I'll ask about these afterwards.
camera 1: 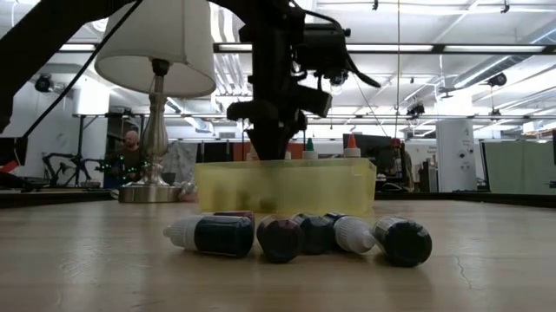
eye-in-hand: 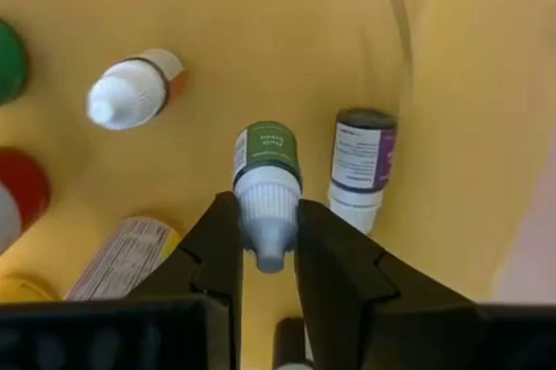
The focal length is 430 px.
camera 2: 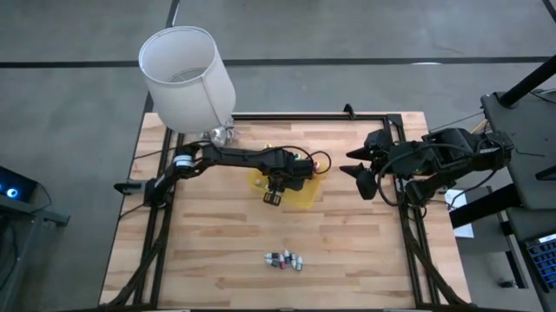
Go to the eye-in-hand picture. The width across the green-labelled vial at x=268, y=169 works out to 1.5cm.
